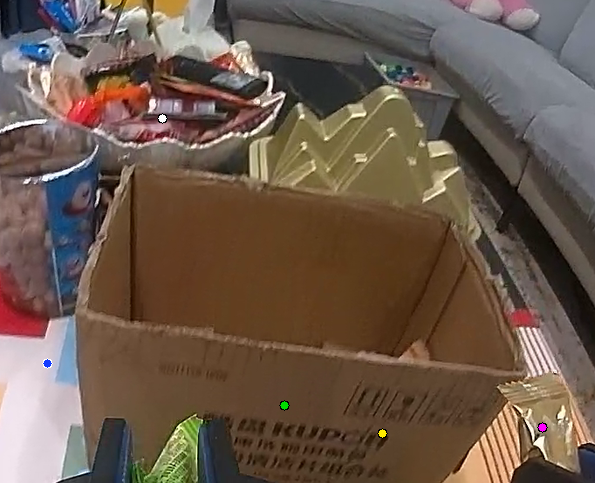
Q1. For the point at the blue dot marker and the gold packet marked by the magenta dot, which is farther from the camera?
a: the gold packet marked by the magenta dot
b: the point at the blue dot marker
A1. b

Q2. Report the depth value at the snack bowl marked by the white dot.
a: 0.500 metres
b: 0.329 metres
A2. a

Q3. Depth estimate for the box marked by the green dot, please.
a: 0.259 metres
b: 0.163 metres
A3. a

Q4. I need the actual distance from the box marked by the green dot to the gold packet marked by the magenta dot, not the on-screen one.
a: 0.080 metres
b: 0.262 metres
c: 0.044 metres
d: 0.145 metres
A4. d

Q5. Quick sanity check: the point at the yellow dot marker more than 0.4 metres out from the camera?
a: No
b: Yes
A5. a

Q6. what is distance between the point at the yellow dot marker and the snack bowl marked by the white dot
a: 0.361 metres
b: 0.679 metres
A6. a

